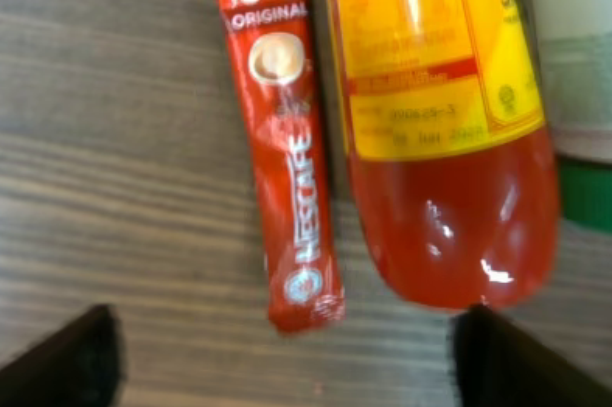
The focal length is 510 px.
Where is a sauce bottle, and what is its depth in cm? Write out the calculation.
Pixel: (443, 121)
Opposite edges: (340, 98), (532, 74)
Size in pixels = sqrt((532 - 340)**2 + (98 - 74)**2) = 193 px
True size ~ 5.0 cm
Distance from the camera = focal length * true size / size in pixels = 510 * 5.0 / 193 = 13.2 cm
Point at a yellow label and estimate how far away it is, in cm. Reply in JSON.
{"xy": [437, 69], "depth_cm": 12.4}
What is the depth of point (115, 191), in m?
0.178
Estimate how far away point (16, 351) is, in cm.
19.0
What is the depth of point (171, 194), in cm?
18.2
